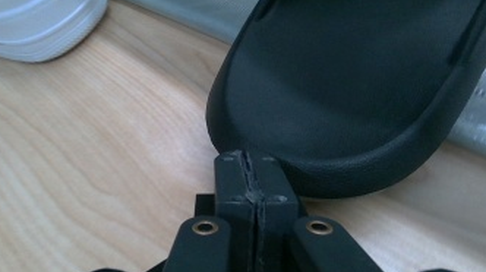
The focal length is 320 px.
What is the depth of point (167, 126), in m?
0.171
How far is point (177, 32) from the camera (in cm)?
21.0
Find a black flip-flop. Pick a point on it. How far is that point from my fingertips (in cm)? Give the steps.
Where the fingertips would meet: pixel (242, 184), depth ≈ 11.2 cm
Black flip-flop: pixel (354, 63), depth ≈ 10.7 cm
Ahead = object depth - fingertip depth = 10.7 - 11.2 = -0.5 cm
Right of the fingertips ≈ 3.8 cm
Down from the fingertips ≈ -4.1 cm
Straight-line distance = √(ahead² + right² + down²) = √((-0.5)² + 3.8² + (-4.1)²) = 5.6 cm
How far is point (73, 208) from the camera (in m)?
0.157
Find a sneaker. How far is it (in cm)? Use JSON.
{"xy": [18, 22], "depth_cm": 20.0}
